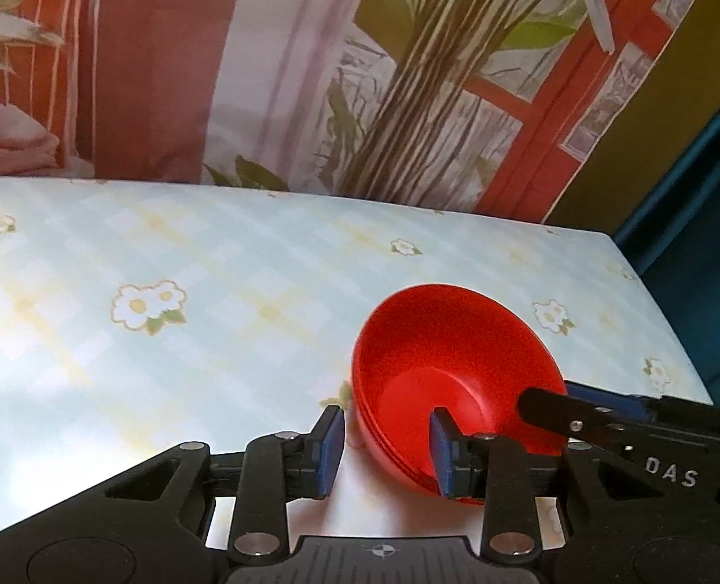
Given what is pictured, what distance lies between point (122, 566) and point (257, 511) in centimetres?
2.8

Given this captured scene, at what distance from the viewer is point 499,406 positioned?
0.722ft

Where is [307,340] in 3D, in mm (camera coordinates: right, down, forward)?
(-31, 29, 253)

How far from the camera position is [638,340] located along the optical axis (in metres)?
0.37

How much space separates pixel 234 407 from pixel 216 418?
1.1 centimetres

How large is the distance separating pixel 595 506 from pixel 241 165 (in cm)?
39.3

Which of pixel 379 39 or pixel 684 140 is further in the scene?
pixel 684 140

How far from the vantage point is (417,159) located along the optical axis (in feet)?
1.35

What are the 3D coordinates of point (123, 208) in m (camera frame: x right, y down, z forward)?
(-0.169, -0.061, 0.274)

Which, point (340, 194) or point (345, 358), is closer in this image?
point (345, 358)

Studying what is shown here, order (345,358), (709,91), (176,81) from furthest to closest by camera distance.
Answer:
1. (709,91)
2. (176,81)
3. (345,358)

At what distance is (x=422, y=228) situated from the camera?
1.214 feet

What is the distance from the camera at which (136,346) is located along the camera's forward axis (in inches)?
8.35

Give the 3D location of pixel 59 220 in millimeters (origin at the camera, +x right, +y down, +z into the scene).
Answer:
(-210, -53, 247)

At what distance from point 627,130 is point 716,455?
0.50 metres

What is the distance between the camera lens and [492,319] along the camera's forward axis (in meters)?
0.22

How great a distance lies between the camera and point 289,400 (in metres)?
0.22

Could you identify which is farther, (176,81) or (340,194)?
(340,194)

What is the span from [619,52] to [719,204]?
0.27 m

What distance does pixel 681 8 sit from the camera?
274mm

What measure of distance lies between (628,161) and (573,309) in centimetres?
30.2

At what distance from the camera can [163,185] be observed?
31.3 centimetres

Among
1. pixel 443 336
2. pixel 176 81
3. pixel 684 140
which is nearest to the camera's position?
pixel 443 336
